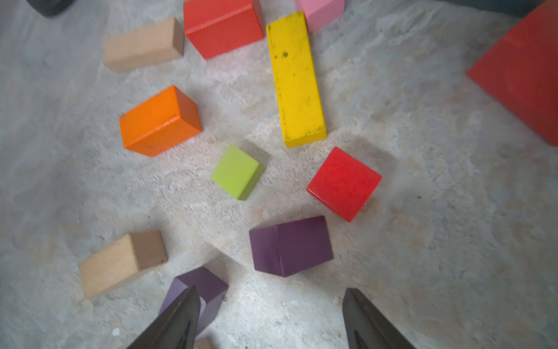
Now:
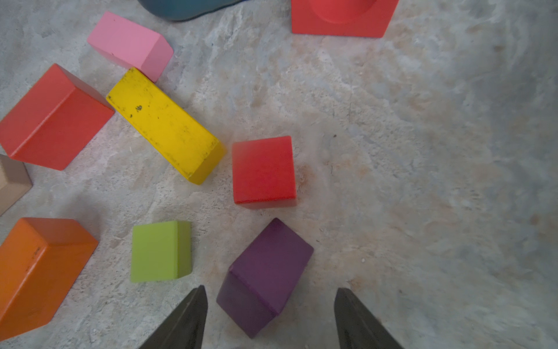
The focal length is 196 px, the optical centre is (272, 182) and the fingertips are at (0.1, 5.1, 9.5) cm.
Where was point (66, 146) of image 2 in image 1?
[218, 45]
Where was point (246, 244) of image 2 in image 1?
[292, 216]
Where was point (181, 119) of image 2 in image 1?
[310, 89]
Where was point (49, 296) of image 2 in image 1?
[162, 144]
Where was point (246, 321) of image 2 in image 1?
[259, 258]
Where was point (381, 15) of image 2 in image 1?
out of view
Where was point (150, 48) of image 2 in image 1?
[329, 1]
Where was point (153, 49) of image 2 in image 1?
[331, 3]
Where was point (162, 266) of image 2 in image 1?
[232, 184]
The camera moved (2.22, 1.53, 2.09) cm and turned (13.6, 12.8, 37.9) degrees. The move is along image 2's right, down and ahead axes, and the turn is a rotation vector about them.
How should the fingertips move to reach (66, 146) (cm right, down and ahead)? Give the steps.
Same point in image 1: (218, 45)
Lens distortion: small, but non-square pixels can throw off triangulation
Depth ≈ 14.2 cm
Right of the camera = (x − centre x) × depth / focal length = (66 − 272) × 14.2 / 196 = -14.9 cm
Down from the camera = (y − centre y) × depth / focal length = (146 − 182) × 14.2 / 196 = -2.6 cm
Offset = (right, down, depth) − fingertips = (-14.9, -2.6, 14.2) − (0.1, 5.1, 9.5) = (-15.0, -7.7, 4.7) cm
If I closed now, would that point be between the fingertips? no
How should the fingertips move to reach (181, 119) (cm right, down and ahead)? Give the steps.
Same point in image 1: (310, 89)
Lens distortion: small, but non-square pixels can throw off triangulation
Depth ≈ 12.4 cm
Right of the camera ≈ -5.7 cm
Down from the camera ≈ -3.7 cm
Offset = (right, down, depth) − fingertips = (-5.7, -3.7, 12.4) − (0.1, 5.1, 9.5) = (-5.8, -8.8, 2.9) cm
If I closed now, would that point be between the fingertips? no
